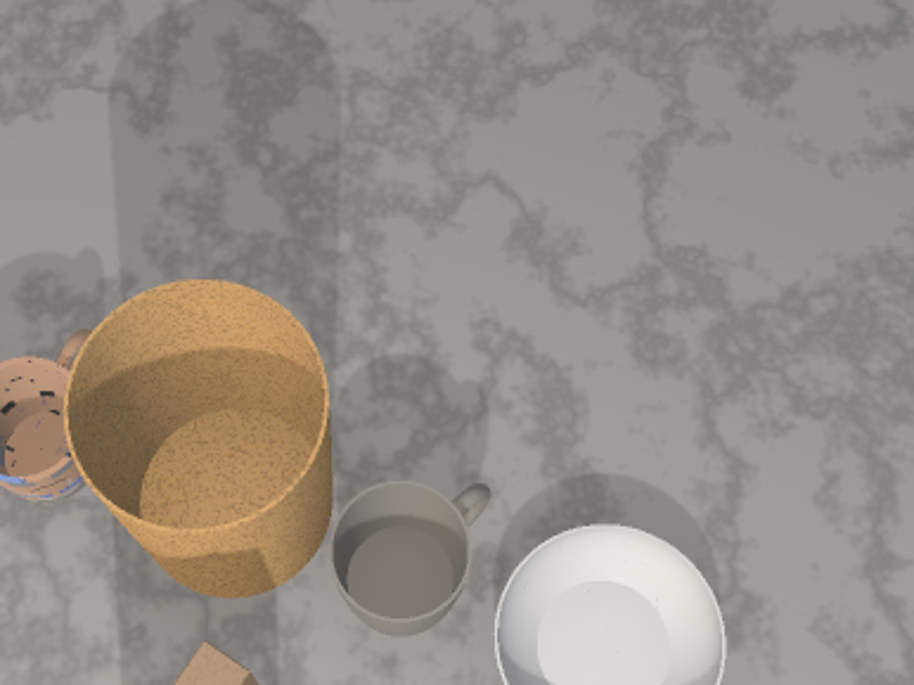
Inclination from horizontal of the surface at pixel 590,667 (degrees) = 0
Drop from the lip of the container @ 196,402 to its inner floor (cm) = 19.1
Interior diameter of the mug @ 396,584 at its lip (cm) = 7.3
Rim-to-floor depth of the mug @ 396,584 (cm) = 7.8
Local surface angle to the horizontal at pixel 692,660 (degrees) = 38
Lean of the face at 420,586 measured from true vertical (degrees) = 90
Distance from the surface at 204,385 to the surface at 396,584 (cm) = 16.1
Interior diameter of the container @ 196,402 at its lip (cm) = 12.4
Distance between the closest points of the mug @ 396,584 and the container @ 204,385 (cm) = 1.0
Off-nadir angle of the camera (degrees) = 20
